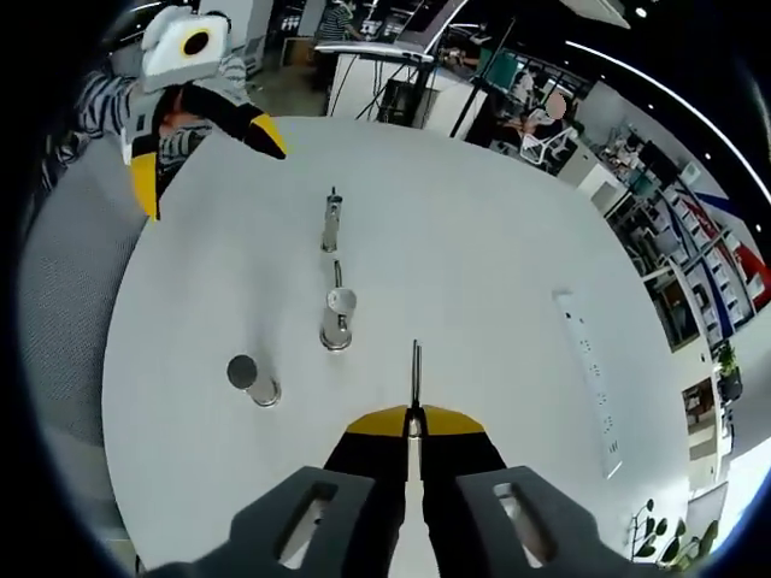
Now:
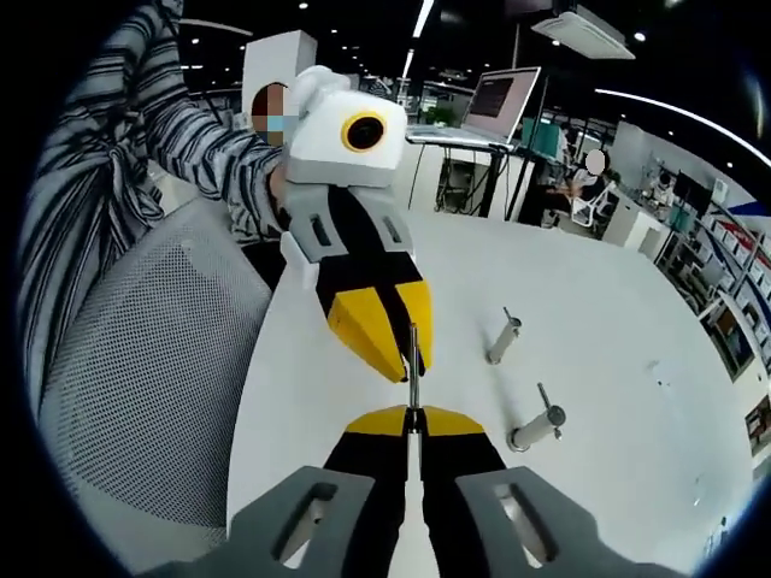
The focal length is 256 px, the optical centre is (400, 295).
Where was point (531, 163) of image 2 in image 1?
[483, 92]
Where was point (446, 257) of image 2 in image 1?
[322, 152]
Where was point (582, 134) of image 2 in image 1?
[554, 82]
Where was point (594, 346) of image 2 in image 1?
[475, 249]
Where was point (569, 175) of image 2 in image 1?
[525, 112]
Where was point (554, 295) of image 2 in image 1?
[438, 193]
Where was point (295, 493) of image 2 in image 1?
on the gripper
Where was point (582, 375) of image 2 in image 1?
[446, 274]
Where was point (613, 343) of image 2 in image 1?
[506, 253]
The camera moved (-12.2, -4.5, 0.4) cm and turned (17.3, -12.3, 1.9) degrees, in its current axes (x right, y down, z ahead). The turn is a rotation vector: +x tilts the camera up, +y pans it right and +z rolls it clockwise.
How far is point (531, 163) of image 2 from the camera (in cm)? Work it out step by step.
Same point in image 1: (483, 92)
Lens distortion: too large to triangulate
Depth ≈ 165.3 cm
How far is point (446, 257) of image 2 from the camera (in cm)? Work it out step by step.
Same point in image 1: (322, 152)
Lens distortion: too large to triangulate
Depth ≈ 41.1 cm
